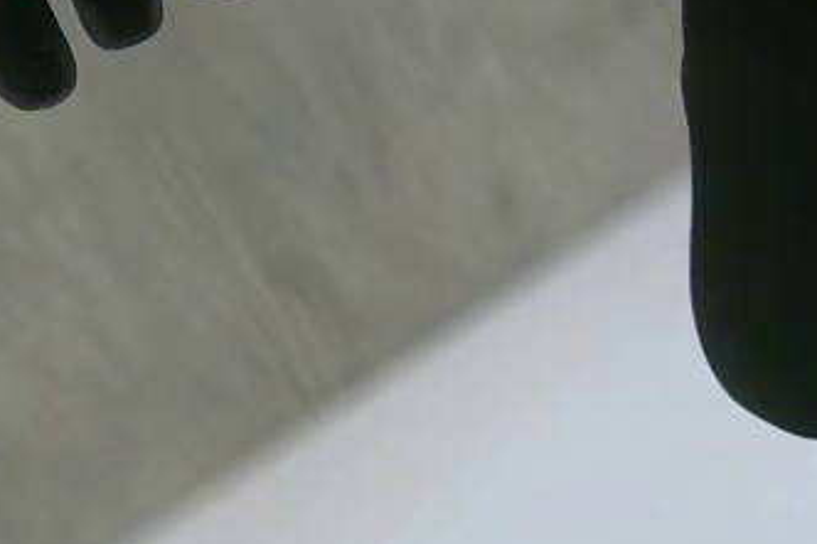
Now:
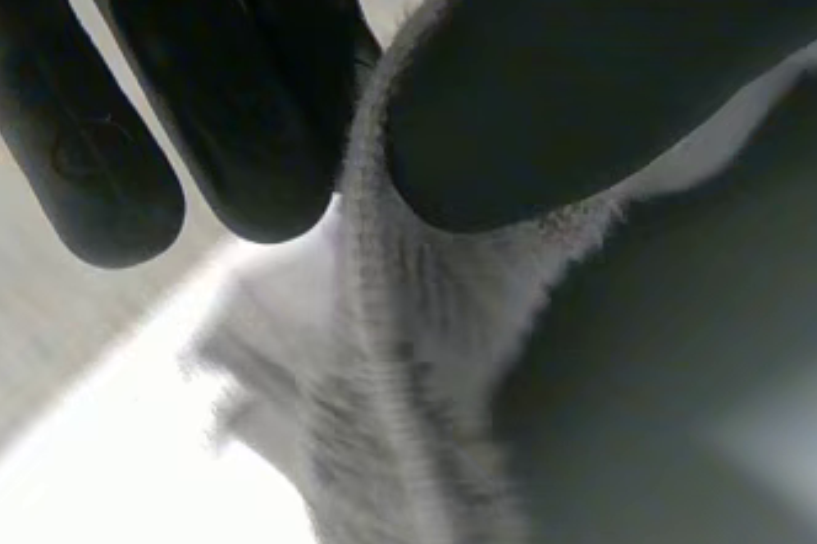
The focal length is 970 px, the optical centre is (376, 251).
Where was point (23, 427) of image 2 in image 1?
out of view
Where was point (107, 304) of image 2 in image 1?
out of view
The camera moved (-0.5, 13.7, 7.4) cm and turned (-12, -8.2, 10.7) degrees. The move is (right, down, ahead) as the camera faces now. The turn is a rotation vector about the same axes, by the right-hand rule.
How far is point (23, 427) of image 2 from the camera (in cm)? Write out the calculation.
Same point in image 1: out of view, so can't triangulate
Depth by eye ≈ 62.6 cm
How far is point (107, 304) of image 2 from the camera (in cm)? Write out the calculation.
Same point in image 1: out of view, so can't triangulate
Depth by eye ≈ 63.0 cm
